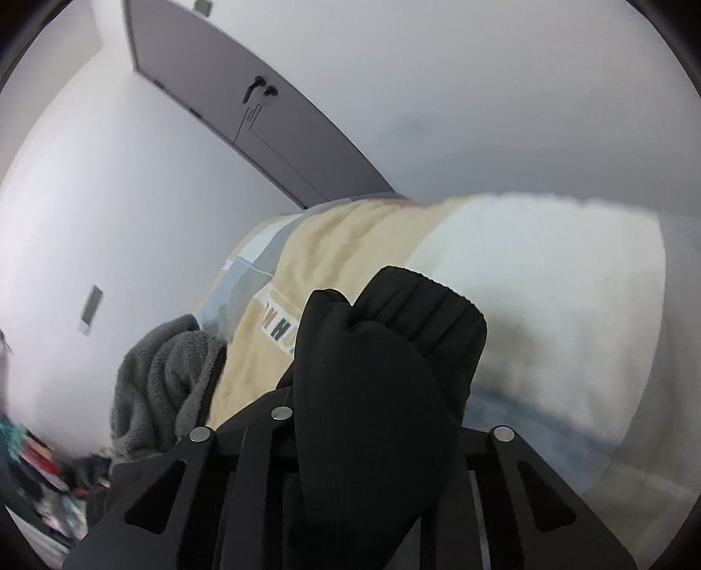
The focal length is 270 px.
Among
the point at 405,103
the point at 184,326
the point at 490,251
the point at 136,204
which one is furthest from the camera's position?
the point at 136,204

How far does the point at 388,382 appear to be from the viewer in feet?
0.25

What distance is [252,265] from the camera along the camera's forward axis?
0.46m

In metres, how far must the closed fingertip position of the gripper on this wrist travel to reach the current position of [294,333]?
0.10

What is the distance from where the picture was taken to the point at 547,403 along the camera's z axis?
0.267 feet

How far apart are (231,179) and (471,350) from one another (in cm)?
172.0

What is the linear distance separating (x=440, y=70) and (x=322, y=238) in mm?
482

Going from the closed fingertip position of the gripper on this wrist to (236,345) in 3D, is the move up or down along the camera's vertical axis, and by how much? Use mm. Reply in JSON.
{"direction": "down", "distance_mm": 25}

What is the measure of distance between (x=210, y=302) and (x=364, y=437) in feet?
1.85

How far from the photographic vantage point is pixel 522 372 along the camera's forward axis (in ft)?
0.32

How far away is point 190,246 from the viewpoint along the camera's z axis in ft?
4.65

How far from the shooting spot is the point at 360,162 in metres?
0.92

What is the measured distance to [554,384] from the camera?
0.269ft

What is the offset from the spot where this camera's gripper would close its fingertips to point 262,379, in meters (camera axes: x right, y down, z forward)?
(-0.074, 0.037, 0.086)

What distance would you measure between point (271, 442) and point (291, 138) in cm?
120.8

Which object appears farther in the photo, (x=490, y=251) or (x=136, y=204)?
(x=136, y=204)

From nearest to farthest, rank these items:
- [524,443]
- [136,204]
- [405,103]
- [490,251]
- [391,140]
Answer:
[524,443], [490,251], [405,103], [391,140], [136,204]

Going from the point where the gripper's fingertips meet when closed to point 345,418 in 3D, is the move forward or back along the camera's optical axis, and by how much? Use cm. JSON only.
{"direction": "back", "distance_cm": 6.4}

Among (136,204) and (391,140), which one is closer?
(391,140)

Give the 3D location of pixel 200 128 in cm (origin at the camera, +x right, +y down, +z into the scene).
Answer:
(-92.1, -102.5, 125.9)

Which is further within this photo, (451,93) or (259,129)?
(259,129)

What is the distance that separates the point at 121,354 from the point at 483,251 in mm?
1970

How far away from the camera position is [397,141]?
0.70 metres

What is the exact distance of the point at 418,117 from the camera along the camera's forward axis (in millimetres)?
566

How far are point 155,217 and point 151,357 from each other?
138.8 cm

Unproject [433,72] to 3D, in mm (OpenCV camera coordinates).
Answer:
(184, -476, 415)

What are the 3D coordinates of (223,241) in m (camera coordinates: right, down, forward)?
(-0.769, -0.315, 1.517)
